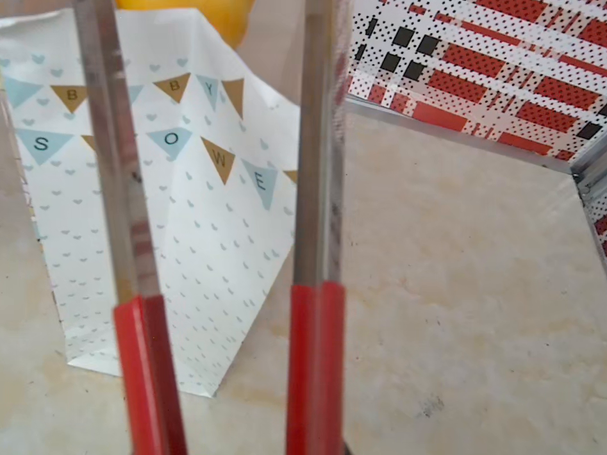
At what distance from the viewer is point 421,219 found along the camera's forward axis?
469 mm

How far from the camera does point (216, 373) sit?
26.9 centimetres

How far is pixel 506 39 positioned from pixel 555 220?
0.194 meters

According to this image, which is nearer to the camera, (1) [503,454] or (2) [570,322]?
(1) [503,454]

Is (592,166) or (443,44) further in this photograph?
(592,166)

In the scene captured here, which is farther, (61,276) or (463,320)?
(463,320)

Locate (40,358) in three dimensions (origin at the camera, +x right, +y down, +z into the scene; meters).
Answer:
(-0.190, 0.089, 0.290)

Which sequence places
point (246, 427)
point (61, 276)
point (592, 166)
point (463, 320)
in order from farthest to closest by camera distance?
point (592, 166) > point (463, 320) > point (246, 427) > point (61, 276)

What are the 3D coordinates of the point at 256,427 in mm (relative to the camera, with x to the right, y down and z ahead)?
(-36, 134, 315)

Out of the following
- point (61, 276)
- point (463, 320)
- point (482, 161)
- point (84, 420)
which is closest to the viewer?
point (61, 276)

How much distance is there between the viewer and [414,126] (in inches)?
22.32

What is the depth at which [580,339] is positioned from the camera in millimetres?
444

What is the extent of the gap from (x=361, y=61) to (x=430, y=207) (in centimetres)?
19.9

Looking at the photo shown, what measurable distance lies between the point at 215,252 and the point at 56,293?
9.6cm

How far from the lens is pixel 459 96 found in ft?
1.864

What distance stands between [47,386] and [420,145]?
0.443 meters

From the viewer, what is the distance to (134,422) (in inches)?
2.34

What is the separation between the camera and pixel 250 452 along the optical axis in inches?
12.04

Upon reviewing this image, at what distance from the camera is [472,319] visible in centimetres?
42.1

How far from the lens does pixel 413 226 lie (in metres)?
0.460

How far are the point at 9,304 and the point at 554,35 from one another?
0.583m

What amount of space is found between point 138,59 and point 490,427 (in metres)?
0.370

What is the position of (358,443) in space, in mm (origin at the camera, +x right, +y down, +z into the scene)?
(37, 147, 333)
